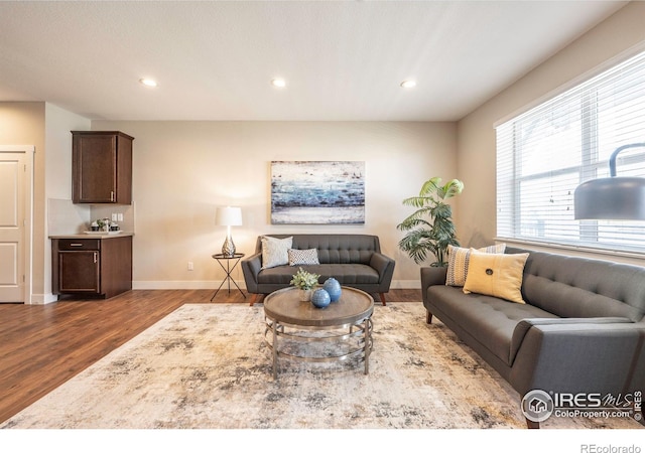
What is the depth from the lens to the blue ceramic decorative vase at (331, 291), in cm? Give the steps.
Edge pixels: (327, 279), (339, 300)
Actual span across the line of sight ≈ 19.4 cm
Apparent span = sqrt((339 - 327)^2 + (300 - 279)^2) = 24 px
Focal length ≈ 270 px
Distance = focal length * actual span / apparent span = 270 * 19.4 / 24 = 218.2 cm
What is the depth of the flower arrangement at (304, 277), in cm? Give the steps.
Edge pixels: (292, 275), (317, 285)
Actual span across the line of sight ≈ 21.6 cm
Apparent span = sqrt((317 - 292)^2 + (285 - 275)^2) = 27 px
Distance = focal length * actual span / apparent span = 270 * 21.6 / 27 = 216.0 cm
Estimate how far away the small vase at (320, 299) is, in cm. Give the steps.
Edge pixels: (321, 287), (321, 308)
Actual span across the line of sight ≈ 16.1 cm
Apparent span = 308 - 287 = 21 px
Distance = focal length * actual span / apparent span = 270 * 16.1 / 21 = 207.0 cm
